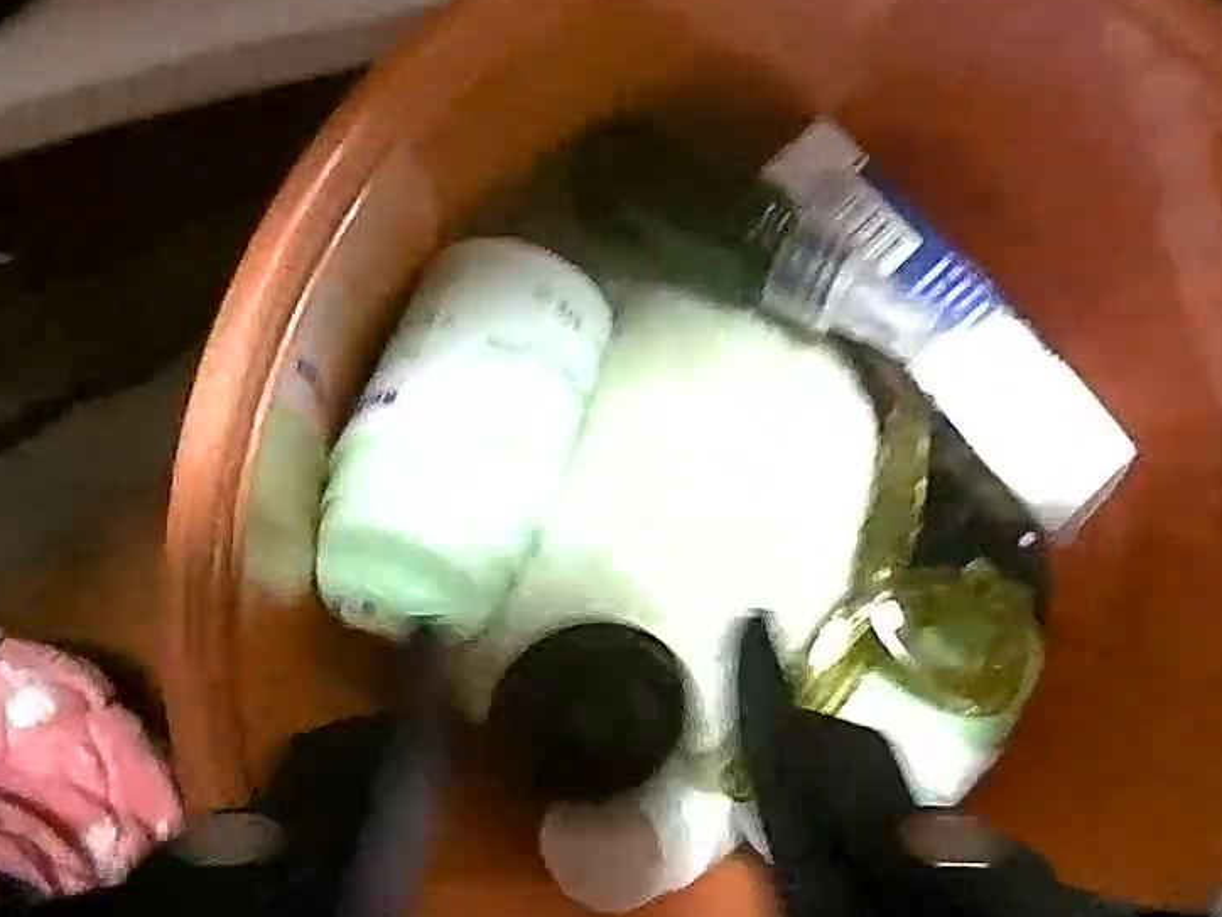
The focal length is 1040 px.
Question: If you pan a magnifier upward starting at the photo's bottom edge, which of the small dark-capped bottle near (x=591, y=708) or the pale green bottle near (x=470, y=451) does it pass over first?
Answer: the small dark-capped bottle

Question: If a banner gradually covered the image from the top down, which of the pale green bottle near (x=470, y=451) or the small dark-capped bottle near (x=591, y=708) would be hidden first?
Answer: the pale green bottle

